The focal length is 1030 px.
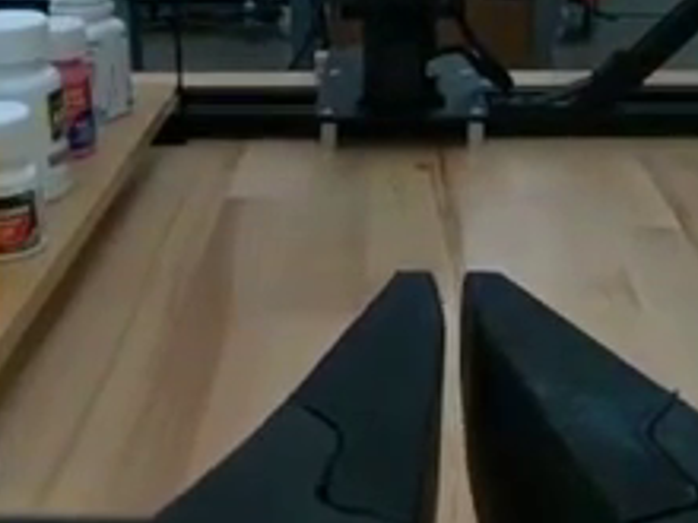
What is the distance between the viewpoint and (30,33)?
20.25 inches

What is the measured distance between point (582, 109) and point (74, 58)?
375mm

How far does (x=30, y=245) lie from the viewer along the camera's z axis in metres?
0.481

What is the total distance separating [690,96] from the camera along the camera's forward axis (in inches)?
31.01

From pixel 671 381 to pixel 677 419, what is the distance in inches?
15.80

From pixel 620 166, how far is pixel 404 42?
0.573 feet

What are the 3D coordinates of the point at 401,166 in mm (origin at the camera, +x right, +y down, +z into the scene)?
(36, -66, 704)

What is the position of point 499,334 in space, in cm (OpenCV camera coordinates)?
(1.3, 0.6, 9.1)

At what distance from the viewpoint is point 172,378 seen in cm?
46.4

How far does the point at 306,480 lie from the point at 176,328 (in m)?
0.448

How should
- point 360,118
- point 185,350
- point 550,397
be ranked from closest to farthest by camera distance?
1. point 550,397
2. point 185,350
3. point 360,118

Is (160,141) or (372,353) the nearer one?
(372,353)

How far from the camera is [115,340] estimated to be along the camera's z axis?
49.7 centimetres

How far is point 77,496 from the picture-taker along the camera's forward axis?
1.291ft

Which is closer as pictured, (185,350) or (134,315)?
(185,350)

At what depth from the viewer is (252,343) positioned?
49.2 centimetres

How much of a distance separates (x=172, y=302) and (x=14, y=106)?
0.426 feet

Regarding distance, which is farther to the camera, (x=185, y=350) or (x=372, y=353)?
(x=185, y=350)

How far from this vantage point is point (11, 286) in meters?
0.452

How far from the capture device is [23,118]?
457 mm

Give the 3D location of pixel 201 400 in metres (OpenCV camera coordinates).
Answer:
(-0.063, 0.058, 0.448)

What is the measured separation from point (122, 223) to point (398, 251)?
17.1cm

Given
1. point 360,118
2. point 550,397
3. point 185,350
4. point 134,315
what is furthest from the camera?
point 360,118
